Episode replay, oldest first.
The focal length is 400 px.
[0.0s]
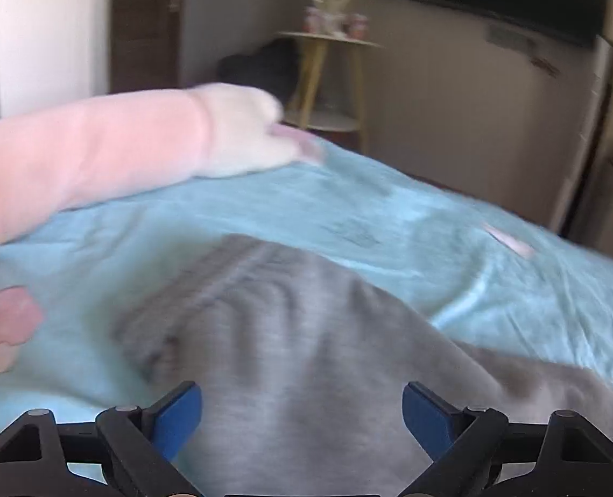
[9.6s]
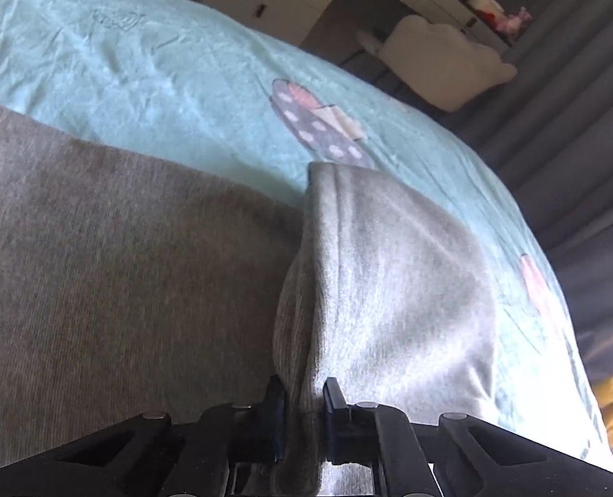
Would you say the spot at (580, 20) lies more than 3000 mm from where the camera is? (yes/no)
no
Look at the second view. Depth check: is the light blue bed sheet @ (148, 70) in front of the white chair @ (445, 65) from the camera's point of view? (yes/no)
yes
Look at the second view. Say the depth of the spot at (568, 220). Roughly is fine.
1109 mm
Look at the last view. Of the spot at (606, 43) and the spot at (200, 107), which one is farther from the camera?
the spot at (606, 43)
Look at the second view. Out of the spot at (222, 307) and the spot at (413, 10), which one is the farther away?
the spot at (413, 10)
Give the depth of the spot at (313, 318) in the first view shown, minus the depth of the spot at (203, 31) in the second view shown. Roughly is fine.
-123 mm
